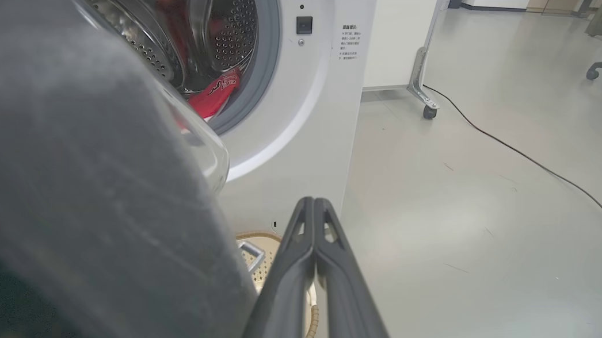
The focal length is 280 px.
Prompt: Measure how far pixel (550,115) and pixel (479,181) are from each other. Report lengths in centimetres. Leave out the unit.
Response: 71.4

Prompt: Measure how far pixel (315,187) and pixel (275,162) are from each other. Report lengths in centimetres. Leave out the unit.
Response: 10.2

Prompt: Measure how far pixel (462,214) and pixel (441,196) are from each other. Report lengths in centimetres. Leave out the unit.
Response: 7.2

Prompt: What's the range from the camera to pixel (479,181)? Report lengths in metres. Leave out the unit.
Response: 0.848

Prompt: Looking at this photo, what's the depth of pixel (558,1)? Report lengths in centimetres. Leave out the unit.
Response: 253.4

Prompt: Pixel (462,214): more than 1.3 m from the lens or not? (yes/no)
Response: no

